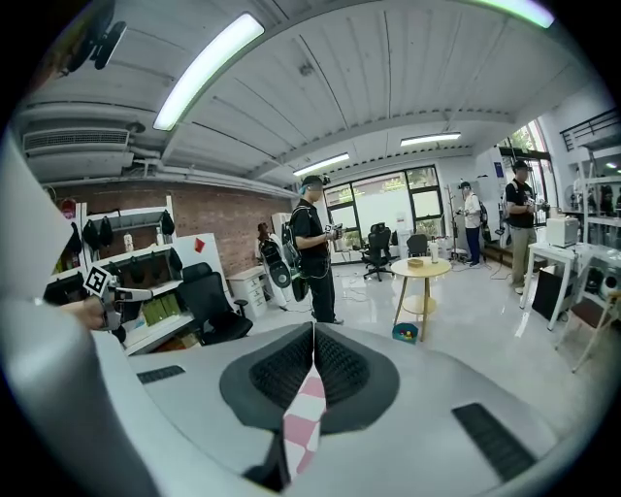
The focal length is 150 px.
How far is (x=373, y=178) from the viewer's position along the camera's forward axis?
4.402 metres

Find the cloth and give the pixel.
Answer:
[304, 417]

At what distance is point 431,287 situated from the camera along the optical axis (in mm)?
2222

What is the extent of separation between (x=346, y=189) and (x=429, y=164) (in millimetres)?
2853

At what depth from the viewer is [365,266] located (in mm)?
4381

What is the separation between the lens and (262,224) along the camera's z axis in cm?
275.4

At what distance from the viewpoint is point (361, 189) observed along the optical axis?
15.253 feet

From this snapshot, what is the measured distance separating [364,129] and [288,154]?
164.0 centimetres

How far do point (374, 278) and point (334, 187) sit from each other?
3413 millimetres

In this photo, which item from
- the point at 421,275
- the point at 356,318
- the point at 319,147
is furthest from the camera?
the point at 319,147

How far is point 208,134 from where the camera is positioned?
5.369 feet

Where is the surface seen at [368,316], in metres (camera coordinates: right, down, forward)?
(0.812, 0.945, 1.992)

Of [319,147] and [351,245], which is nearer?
[319,147]

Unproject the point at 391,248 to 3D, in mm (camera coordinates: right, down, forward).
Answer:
(2516, -115, 4391)

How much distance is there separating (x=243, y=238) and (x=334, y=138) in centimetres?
293.6

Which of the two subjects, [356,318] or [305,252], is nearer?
[305,252]

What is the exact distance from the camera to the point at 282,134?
7.226 ft

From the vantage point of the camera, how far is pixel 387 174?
417.9cm
